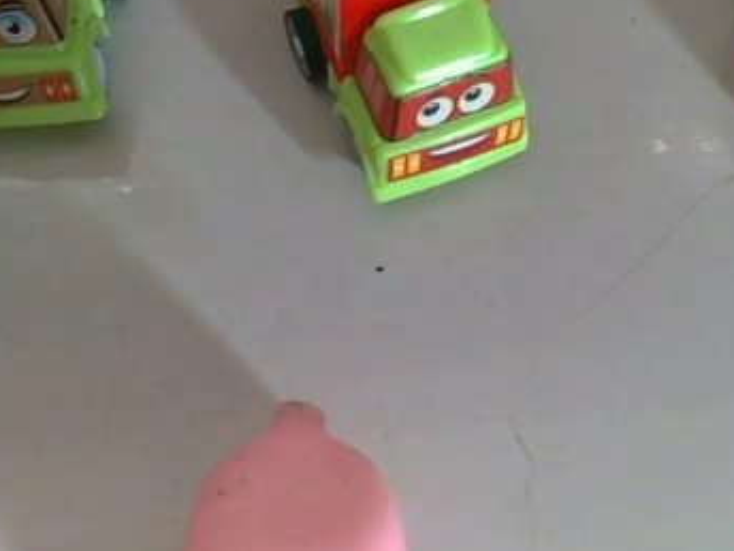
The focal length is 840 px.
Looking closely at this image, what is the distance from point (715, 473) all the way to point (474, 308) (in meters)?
0.047

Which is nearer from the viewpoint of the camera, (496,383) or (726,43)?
(496,383)

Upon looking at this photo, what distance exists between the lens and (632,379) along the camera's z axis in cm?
13.7

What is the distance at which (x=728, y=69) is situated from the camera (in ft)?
0.526

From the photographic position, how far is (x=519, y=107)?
0.138 metres

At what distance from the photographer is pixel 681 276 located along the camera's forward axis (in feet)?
0.472

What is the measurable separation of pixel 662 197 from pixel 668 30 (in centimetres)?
3.7

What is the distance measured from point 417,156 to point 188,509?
0.215 feet

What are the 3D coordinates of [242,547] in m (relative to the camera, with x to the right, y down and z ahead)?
(-0.015, 0.034, 0.103)

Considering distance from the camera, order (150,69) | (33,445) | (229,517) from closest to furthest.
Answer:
(229,517)
(33,445)
(150,69)

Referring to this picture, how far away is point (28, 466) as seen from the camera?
0.423 feet

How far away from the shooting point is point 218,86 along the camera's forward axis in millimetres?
156

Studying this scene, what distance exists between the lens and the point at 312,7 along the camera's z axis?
142mm

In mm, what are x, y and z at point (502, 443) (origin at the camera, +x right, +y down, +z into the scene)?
(22, 27, 132)

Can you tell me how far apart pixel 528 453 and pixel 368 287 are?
38 mm

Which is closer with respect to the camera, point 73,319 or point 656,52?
point 73,319

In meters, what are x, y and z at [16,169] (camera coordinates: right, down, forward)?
(-0.061, -0.018, 0.148)

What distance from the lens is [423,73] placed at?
0.409 ft

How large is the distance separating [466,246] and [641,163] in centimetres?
3.7

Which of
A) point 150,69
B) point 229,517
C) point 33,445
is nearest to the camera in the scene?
point 229,517

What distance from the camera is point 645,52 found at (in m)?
0.161

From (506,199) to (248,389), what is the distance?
5.6cm
